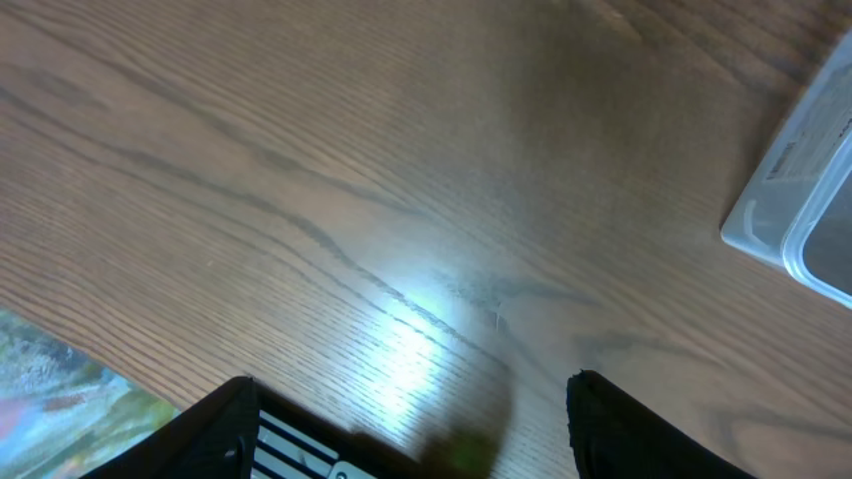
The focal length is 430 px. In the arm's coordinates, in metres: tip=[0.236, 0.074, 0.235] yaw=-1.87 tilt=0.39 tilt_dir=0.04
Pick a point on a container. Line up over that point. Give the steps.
Container: pixel (788, 225)
Spot straight below the gripper: (469, 255)
Gap right in the image ≈ 0.169 m
Gap up in the image ≈ 0.031 m
Image right, in the arm's axes = (cos(yaw), sin(yaw)) = (cos(-1.87), sin(-1.87)) = (-0.295, -0.956)
Image up, in the arm's axes = (-sin(yaw), cos(yaw)) = (0.956, -0.295)
Move = gap right * image right + gap up * image up = 0.169 * (-0.295, -0.956) + 0.031 * (0.956, -0.295) = (-0.020, -0.171) m
New position = tip + move = (0.236, 0.074) + (-0.020, -0.171) = (0.216, -0.097) m
Distance to move = sqrt((-0.020)^2 + (-0.171)^2) = 0.172 m
Lined up before moving (within 0.02 m)? 0.172 >= 0.02, so no
